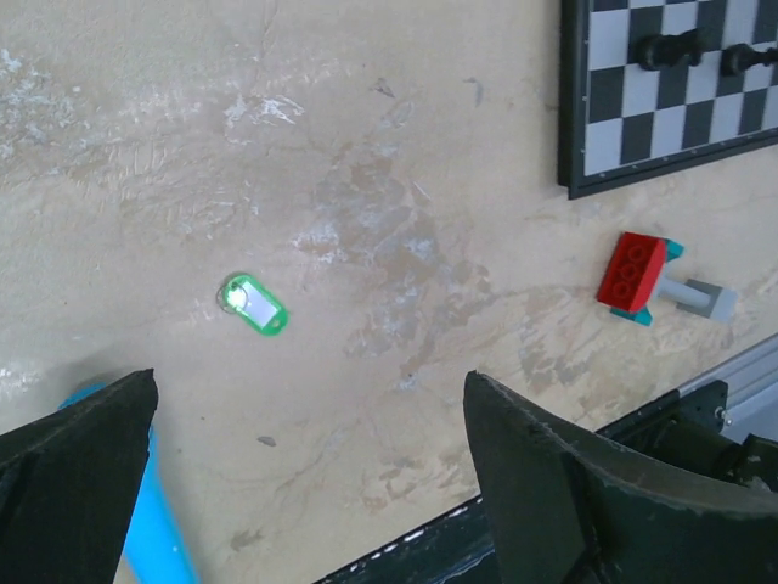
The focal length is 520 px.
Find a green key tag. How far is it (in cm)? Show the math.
Pixel: (244, 298)
Edge pixels: (224, 283), (286, 325)
Size in pixels = sqrt((286 - 224)**2 + (325 - 283)**2) = 75 px
True size ~ 4.8 cm
Distance from the camera = focal length * true size / size in pixels = 520 * 4.8 / 75 = 33.3 cm
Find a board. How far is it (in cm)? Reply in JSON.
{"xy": [649, 122], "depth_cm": 39.2}
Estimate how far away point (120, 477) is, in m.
0.120
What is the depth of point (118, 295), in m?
0.285
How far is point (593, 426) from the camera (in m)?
0.508
